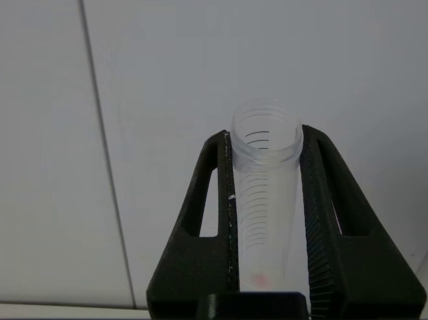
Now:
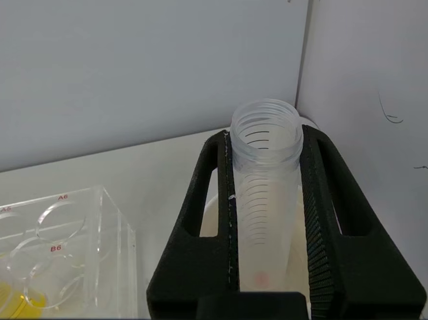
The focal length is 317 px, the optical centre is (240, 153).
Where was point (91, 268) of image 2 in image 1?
out of view
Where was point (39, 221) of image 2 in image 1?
out of view
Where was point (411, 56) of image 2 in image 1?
out of view
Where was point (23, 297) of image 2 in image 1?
out of view
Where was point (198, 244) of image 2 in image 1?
on the gripper
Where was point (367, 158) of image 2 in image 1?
out of view
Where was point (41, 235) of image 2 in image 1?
out of view
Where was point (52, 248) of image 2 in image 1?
out of view
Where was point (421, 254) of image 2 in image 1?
out of view
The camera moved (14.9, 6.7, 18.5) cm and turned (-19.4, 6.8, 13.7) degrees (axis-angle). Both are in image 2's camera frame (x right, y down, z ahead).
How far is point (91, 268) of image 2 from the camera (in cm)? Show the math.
Match in image 1: out of view, so can't triangulate
Depth ≈ 18.1 cm
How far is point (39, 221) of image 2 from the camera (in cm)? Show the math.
Match in image 1: out of view, so can't triangulate
Depth ≈ 21.3 cm
